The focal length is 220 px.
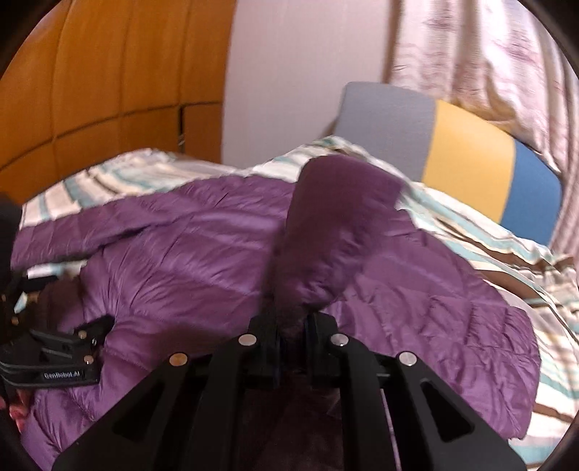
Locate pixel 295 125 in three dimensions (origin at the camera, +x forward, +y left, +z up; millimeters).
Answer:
(1137, -35, 654)

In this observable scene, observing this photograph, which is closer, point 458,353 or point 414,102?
point 458,353

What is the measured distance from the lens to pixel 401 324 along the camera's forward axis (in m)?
0.154

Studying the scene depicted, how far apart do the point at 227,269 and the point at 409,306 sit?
162 millimetres

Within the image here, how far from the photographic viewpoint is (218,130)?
1.353 meters

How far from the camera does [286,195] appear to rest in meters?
0.285

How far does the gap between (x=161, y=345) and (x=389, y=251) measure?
231 mm

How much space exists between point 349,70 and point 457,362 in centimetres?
120.0

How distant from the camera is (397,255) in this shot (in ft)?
0.743

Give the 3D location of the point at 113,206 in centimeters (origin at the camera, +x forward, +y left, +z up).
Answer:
(23.7, 24.5, 4.9)

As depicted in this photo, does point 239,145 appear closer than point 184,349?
No

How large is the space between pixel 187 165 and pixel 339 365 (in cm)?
48.3

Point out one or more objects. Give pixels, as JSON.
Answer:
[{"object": "curtain", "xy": [470, 54]}]

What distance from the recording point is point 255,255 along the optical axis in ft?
0.649

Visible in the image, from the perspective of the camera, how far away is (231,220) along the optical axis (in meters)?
0.230

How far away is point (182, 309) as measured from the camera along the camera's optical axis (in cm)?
13.5

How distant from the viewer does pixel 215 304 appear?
0.147 metres

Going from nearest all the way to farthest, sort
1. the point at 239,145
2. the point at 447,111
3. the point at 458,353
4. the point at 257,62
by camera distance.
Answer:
the point at 458,353
the point at 447,111
the point at 257,62
the point at 239,145
